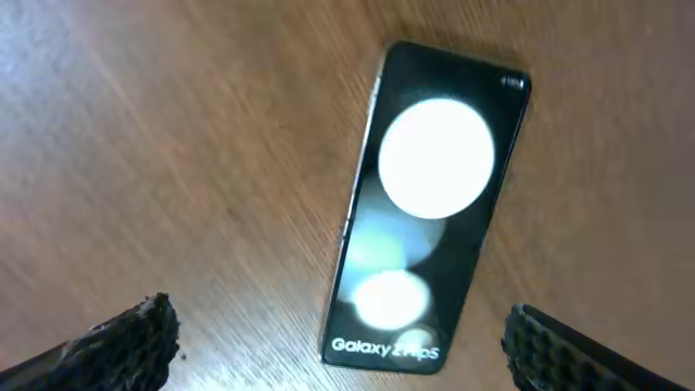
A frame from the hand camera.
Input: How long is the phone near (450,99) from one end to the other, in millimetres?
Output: 175 mm.
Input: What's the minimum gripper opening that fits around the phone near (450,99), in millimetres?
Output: 77 mm.
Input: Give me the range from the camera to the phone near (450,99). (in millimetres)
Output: 173 mm.
